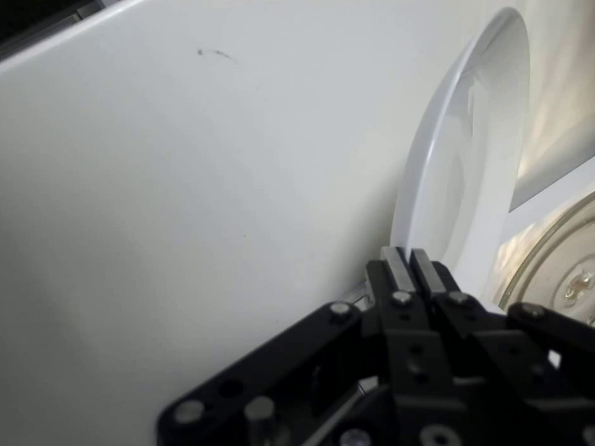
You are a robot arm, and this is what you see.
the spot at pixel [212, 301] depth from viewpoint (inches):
13.4
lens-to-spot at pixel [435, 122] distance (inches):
6.8
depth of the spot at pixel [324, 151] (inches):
12.6
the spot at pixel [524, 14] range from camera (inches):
13.3
